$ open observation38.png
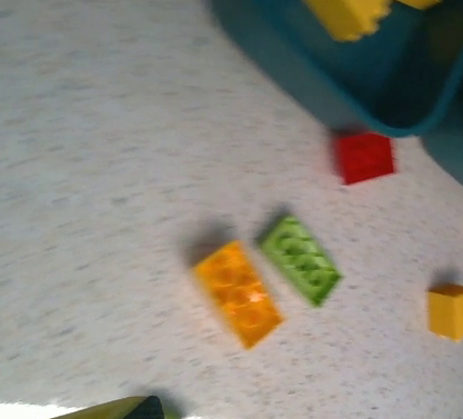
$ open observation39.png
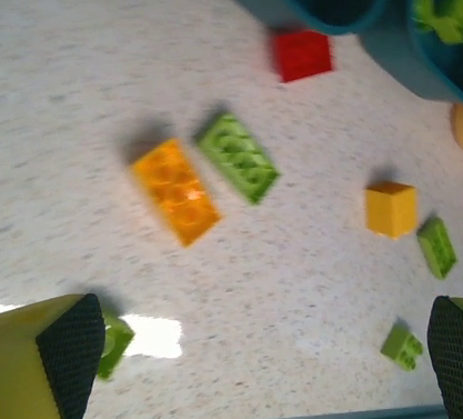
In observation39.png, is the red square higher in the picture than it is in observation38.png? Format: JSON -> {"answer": "yes"}
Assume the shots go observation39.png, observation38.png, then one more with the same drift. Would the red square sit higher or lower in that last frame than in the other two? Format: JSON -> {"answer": "lower"}
